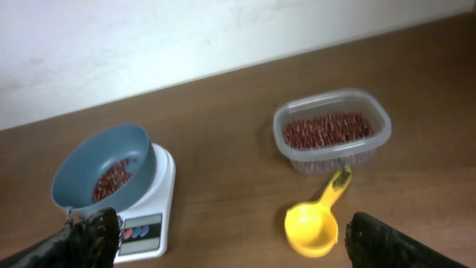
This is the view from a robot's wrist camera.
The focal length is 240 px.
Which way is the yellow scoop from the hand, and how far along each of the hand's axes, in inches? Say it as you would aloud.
Four inches right, then seven inches down, then seven inches forward.

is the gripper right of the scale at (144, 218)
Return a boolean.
True

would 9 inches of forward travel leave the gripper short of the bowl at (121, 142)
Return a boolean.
True

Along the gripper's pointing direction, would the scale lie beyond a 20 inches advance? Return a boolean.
False

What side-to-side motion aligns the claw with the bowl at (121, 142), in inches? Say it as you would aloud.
Nine inches left.

